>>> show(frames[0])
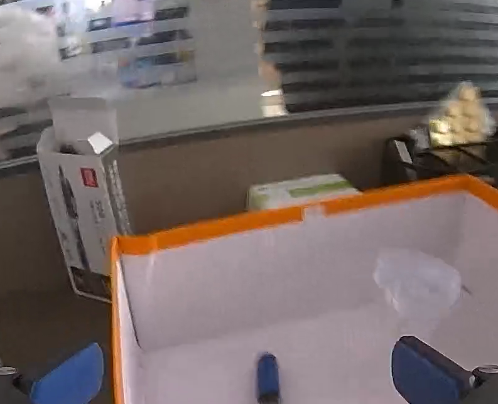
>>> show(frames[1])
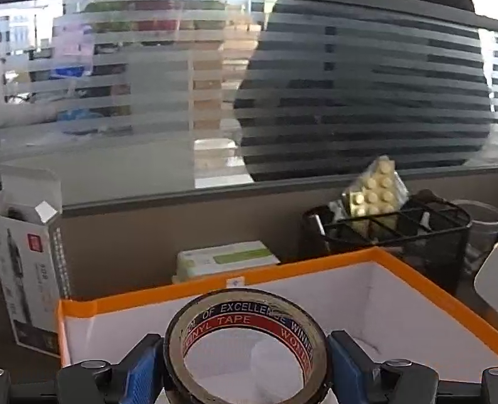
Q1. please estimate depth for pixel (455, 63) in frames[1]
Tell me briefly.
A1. I'd say 54.9 cm.

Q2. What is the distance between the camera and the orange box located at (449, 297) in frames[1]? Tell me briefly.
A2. Around 33.9 cm.

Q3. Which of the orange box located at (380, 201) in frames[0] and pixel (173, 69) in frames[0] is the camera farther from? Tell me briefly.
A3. That's pixel (173, 69) in frames[0].

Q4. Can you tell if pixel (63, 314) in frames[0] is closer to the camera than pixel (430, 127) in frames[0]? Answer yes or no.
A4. yes

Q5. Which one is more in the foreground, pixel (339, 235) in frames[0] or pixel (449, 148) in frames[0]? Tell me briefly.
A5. That would be pixel (339, 235) in frames[0].

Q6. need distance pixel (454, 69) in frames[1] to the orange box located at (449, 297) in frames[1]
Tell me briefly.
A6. My estimate is 34.5 cm.

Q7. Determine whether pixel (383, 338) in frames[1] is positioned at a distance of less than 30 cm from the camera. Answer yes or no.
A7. no

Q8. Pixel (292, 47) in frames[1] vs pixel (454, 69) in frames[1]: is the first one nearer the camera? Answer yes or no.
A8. yes

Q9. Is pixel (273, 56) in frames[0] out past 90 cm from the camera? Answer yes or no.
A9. no

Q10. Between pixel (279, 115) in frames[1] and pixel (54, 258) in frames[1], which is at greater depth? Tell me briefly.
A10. My answer is pixel (279, 115) in frames[1].

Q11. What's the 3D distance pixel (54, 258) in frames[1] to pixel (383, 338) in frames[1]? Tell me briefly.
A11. Looks like 30.7 cm.

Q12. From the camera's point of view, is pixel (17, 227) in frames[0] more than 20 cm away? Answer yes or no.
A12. yes

